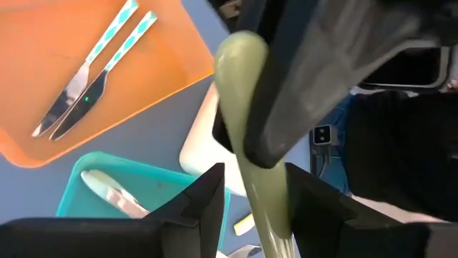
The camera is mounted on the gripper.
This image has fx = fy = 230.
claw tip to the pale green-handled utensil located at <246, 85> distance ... 52 mm
